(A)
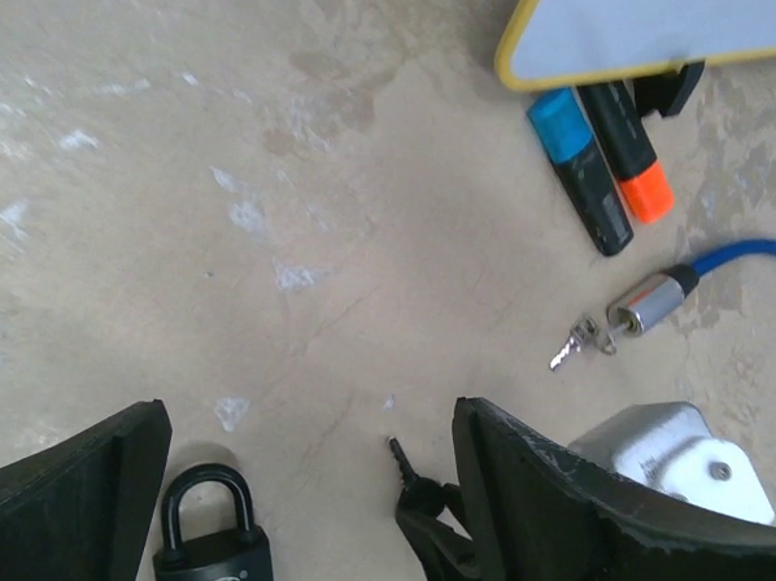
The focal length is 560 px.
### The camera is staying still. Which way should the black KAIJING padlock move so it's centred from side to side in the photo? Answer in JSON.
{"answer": "right"}

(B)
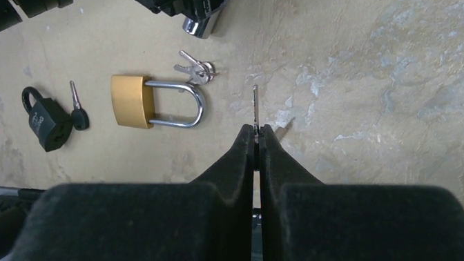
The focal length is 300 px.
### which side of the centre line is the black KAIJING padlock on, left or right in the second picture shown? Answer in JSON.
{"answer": "left"}

